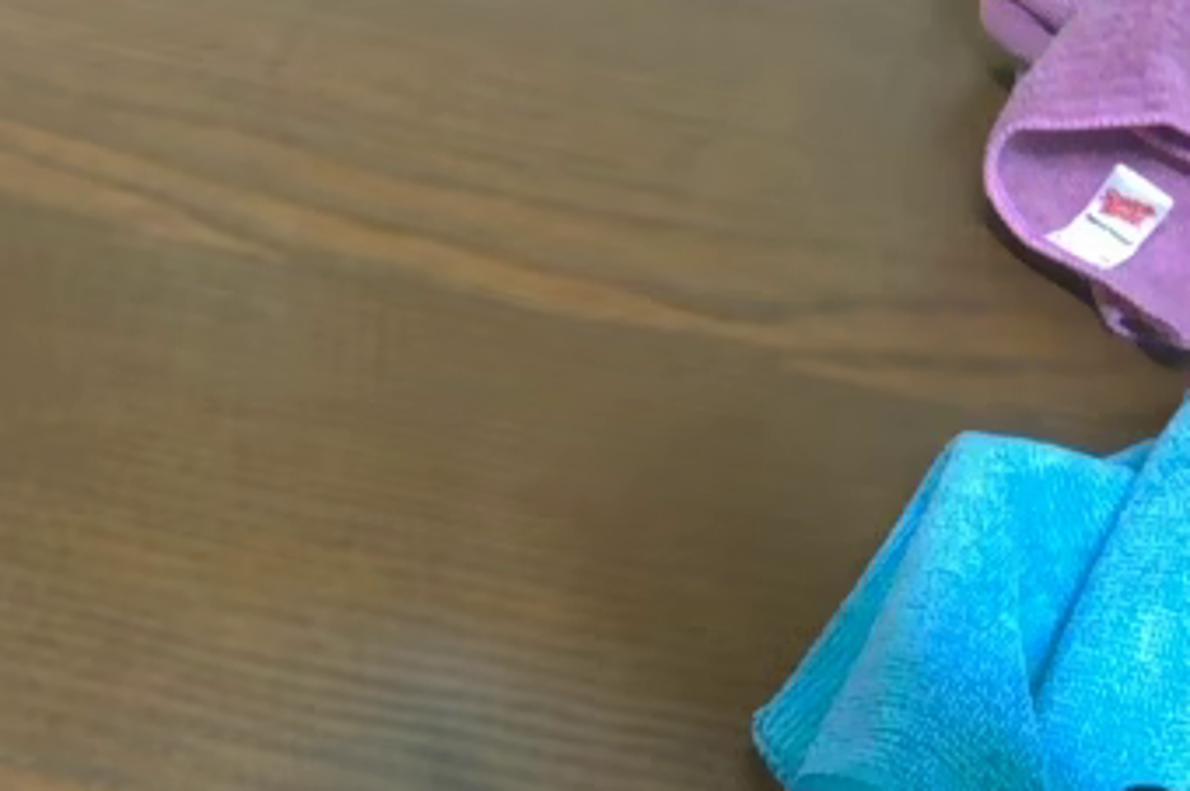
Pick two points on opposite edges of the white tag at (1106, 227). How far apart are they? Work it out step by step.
True span: about 3.1 cm
Endpoints: (1076, 258), (1151, 184)
Span in the image = sqrt((1151 - 1076)^2 + (258 - 184)^2) = 105 px
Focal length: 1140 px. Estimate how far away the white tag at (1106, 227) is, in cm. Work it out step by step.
Distance = focal length * true span / span in the image = 1140 * 3.1 / 105 = 33.7 cm
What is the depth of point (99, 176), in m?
0.319
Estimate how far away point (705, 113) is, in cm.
38.9
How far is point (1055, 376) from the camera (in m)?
0.331
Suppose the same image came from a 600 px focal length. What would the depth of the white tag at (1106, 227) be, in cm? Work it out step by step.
Distance = focal length * true span / span in the image = 600 * 3.1 / 105 = 17.7 cm
